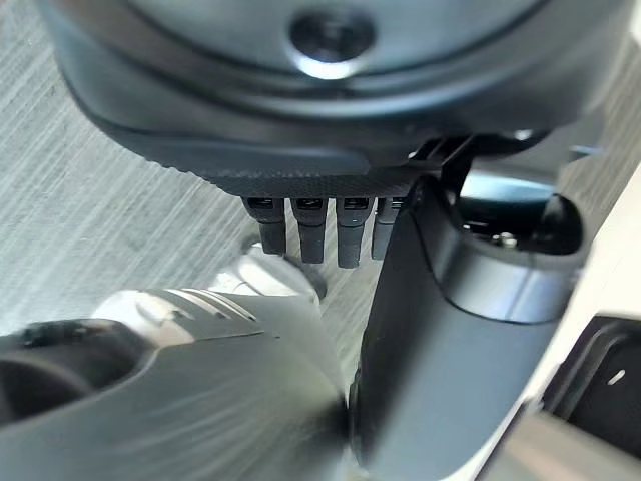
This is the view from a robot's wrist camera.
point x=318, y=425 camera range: 0.094 meters.
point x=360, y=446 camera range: 0.088 meters.
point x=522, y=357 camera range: 0.060 meters.
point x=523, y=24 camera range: 0.043 meters.
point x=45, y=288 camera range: 0.564 meters.
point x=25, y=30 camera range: 0.544 meters.
